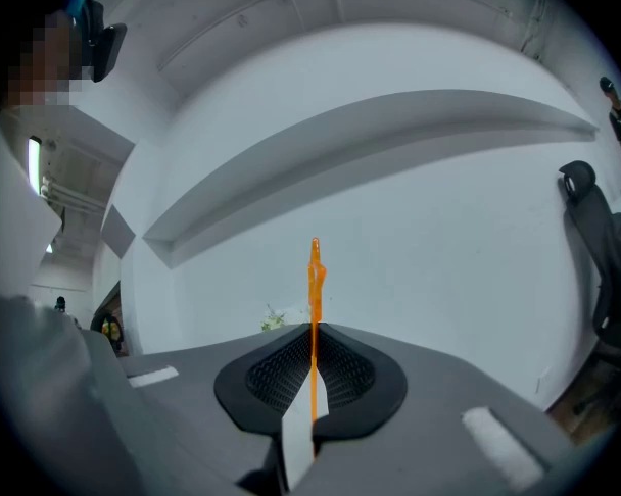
| the spot at pixel (384, 191) depth (millimetres) | 408 |
| depth reading for the spot at pixel (417, 282) (millimetres) | 343 |
| depth of the spot at pixel (431, 167) (millimetres) | 376 |
| the spot at pixel (197, 152) depth (from camera) (millimetres) | 460 |
